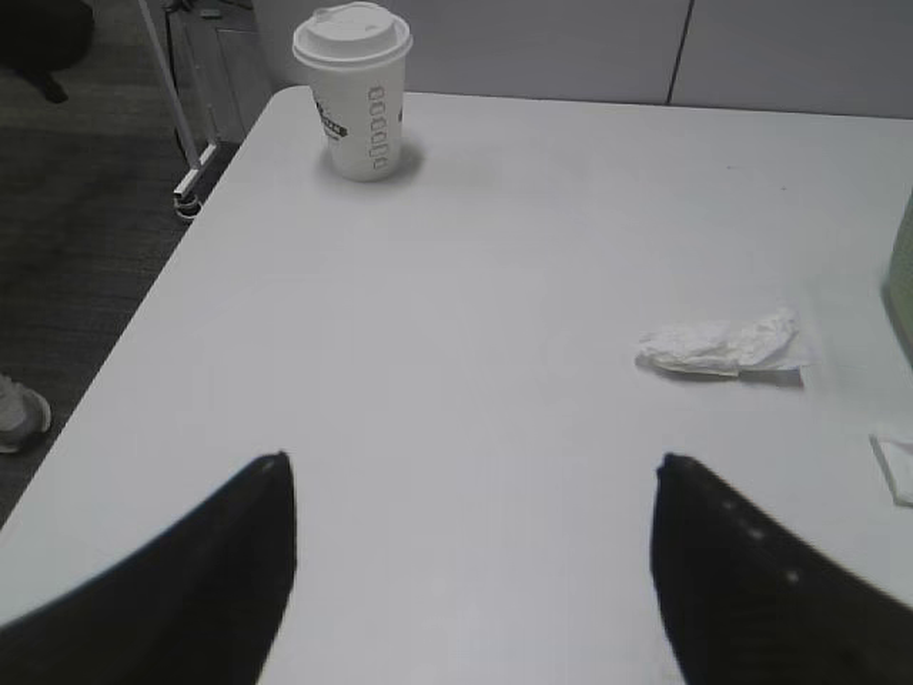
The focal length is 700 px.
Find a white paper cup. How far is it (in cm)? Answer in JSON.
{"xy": [353, 46], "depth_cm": 51.9}
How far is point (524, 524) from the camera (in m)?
0.38
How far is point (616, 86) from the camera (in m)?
0.69
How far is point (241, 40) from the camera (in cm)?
172.6
